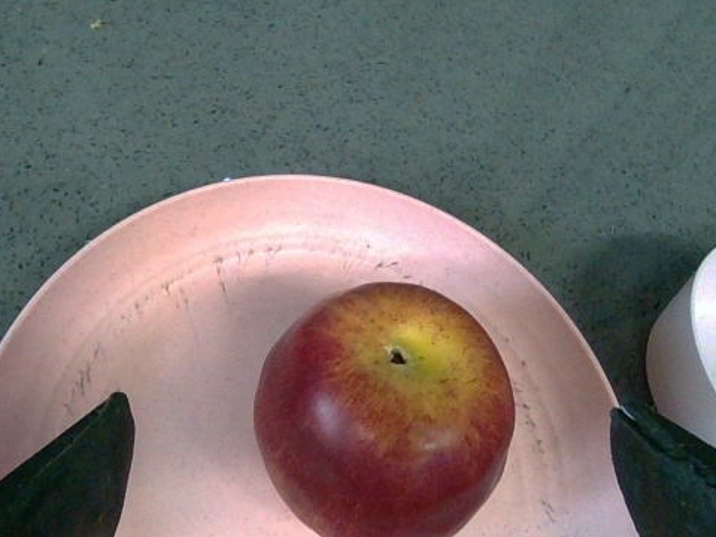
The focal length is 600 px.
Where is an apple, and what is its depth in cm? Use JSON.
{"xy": [384, 407], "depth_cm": 15.3}
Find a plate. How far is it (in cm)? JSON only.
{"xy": [169, 311], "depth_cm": 23.3}
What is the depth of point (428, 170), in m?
0.302
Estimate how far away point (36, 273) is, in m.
0.237
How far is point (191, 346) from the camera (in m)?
0.229
